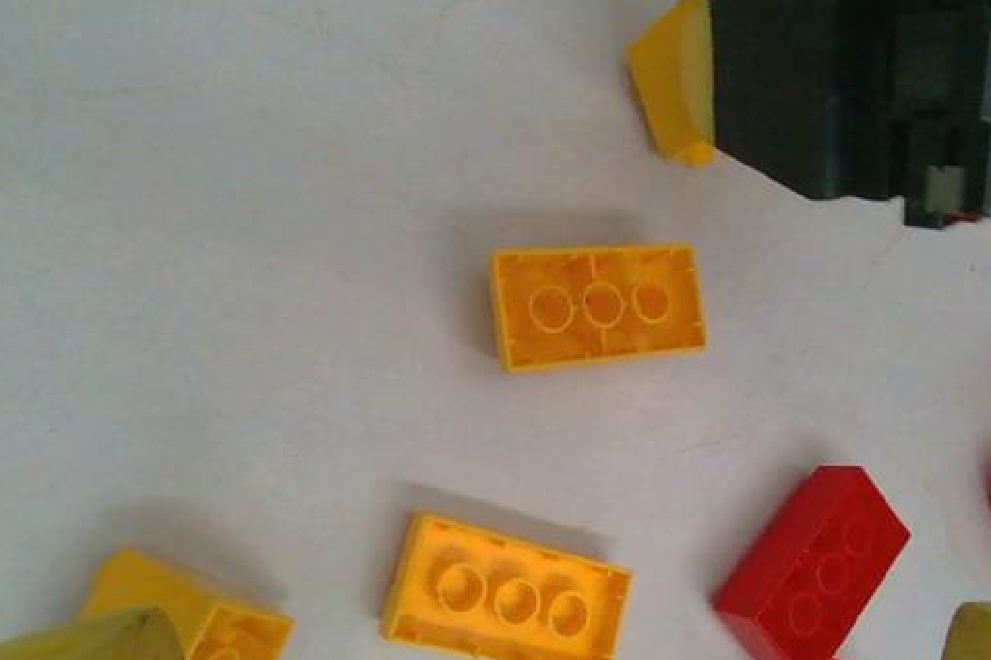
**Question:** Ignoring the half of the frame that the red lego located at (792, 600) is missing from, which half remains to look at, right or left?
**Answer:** Right.

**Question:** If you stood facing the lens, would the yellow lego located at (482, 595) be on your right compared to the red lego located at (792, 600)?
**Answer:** Yes.

